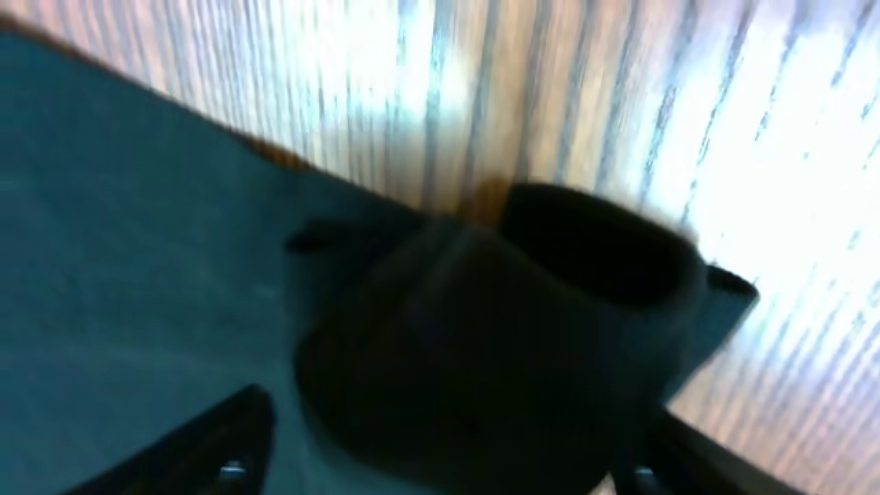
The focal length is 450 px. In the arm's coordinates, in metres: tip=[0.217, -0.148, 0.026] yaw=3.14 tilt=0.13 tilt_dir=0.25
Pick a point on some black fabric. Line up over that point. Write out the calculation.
Black fabric: at (147, 194)
Where the gripper would land: (452, 315)
Offset right in the image ≈ -0.084 m
Offset up in the image ≈ 0.032 m
Image right, in the arm's axes = (cos(yaw), sin(yaw)) = (cos(3.14), sin(3.14)) = (-1.000, 0.002)
Image up, in the arm's axes = (-sin(yaw), cos(yaw)) = (-0.002, -1.000)
Move = offset right × image right + offset up × image up = -0.084 × (-1.000, 0.002) + 0.032 × (-0.002, -1.000) = (0.084, -0.032) m
Goal = tip + move = (0.217, -0.148) + (0.084, -0.032) = (0.301, -0.180) m
Distance to move = √(0.084² + (-0.032)²) = 0.090 m
Lined up already (within 0.02 m)? 0.090 ≥ 0.02, so no
